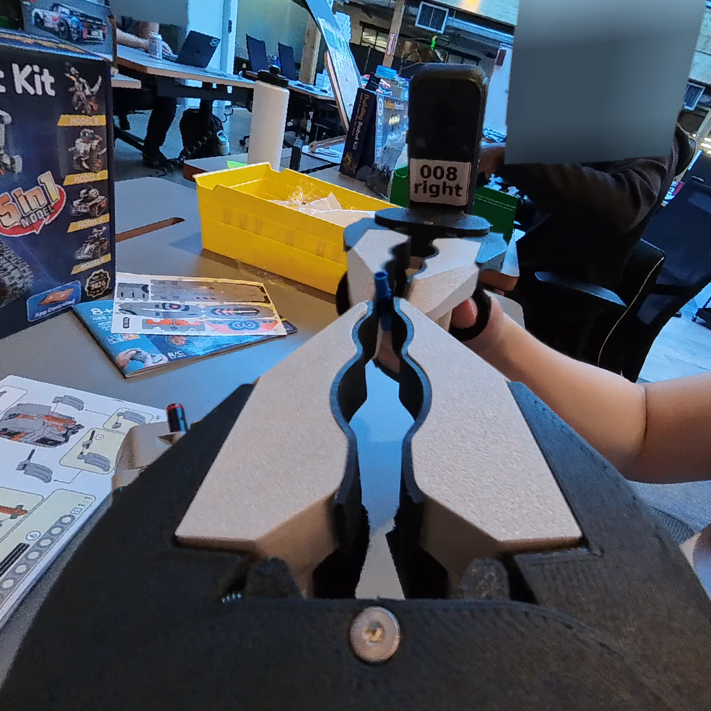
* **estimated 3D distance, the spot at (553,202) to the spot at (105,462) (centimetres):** 93.1
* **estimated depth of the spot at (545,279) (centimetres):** 98.2
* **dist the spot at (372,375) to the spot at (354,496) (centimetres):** 38.7
